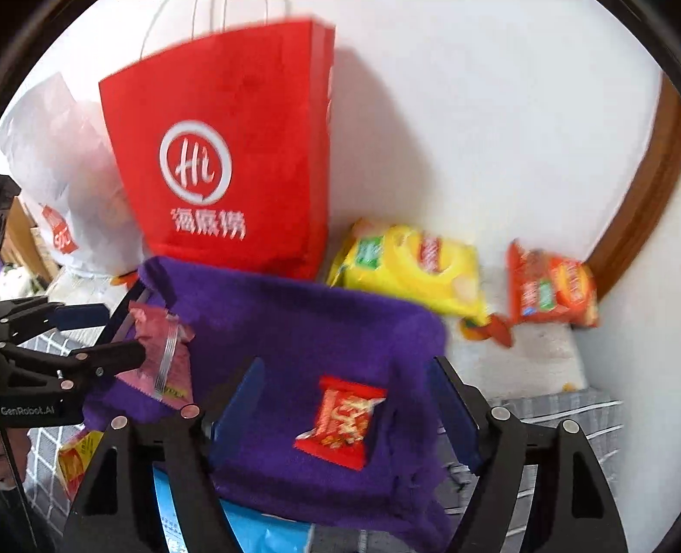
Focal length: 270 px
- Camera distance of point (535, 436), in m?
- 0.055 meters
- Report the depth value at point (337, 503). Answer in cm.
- 14.4 centimeters
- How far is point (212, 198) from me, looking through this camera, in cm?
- 22.2 centimeters
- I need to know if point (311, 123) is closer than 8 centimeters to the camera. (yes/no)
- No
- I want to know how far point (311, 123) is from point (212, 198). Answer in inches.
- 4.6 inches
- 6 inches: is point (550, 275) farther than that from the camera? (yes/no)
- Yes
